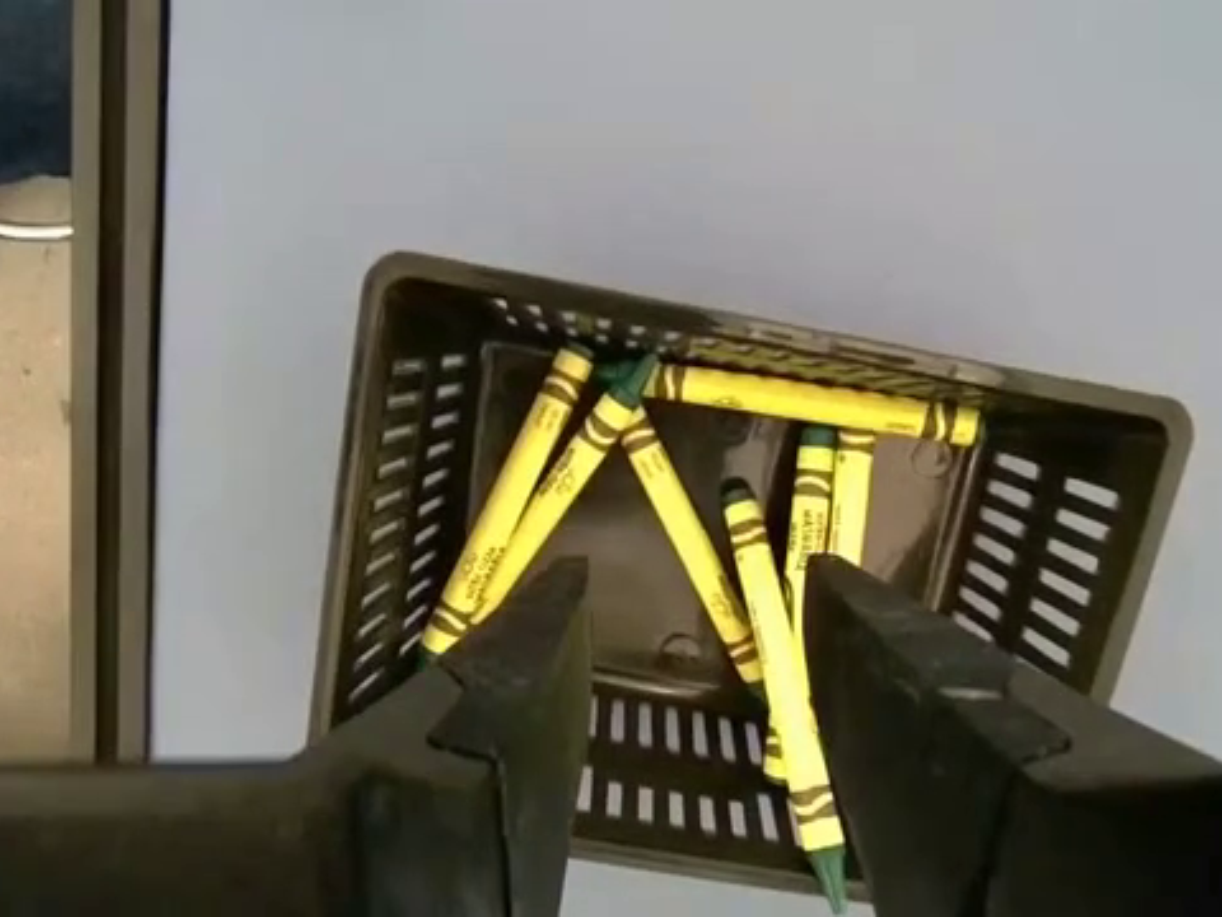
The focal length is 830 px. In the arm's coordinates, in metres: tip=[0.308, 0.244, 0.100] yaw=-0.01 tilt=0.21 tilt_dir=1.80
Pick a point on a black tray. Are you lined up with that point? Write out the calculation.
Black tray: at (398, 485)
Going straight down, the gripper lands at: (691, 470)
Gap right in the image ≈ -0.061 m
Gap up in the image ≈ 0.003 m
Image right, in the arm's axes = (cos(yaw), sin(yaw)) = (cos(-0.01), sin(-0.01)) = (1.000, -0.010)
Image up, in the arm's axes = (-sin(yaw), cos(yaw)) = (0.010, 1.000)
Move = gap right × image right + gap up × image up = -0.061 × (1.000, -0.010) + 0.003 × (0.010, 1.000) = (-0.061, 0.004) m
New position = tip + move = (0.308, 0.244) + (-0.061, 0.004) = (0.247, 0.248) m
Distance to move = √((-0.061)² + 0.004²) = 0.061 m
Lined up (within 0.02 m)? 0.061 ≥ 0.02, so no
